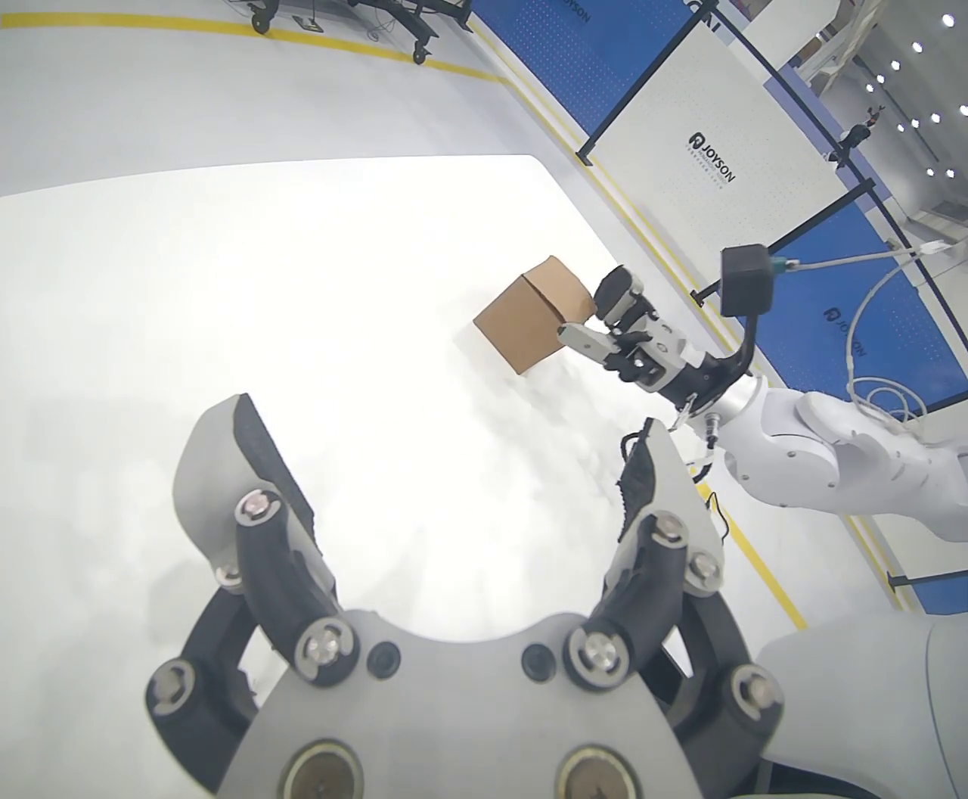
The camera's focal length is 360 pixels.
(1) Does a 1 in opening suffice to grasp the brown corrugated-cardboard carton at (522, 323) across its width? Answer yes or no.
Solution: No
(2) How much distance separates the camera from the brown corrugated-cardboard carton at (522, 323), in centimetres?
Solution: 37.1 cm
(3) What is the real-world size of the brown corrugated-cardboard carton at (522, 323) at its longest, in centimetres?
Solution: 11.4 cm
